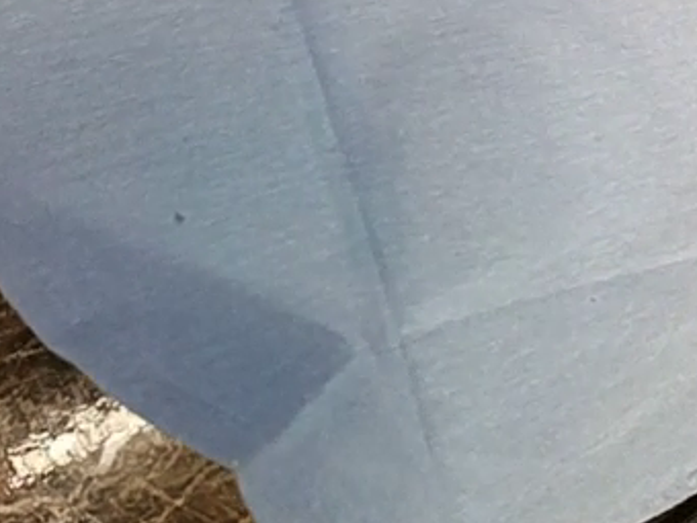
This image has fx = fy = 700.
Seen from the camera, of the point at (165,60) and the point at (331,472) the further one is the point at (331,472).
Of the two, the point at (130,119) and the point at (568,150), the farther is the point at (568,150).
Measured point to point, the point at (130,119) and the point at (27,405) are 7.4 centimeters apart.
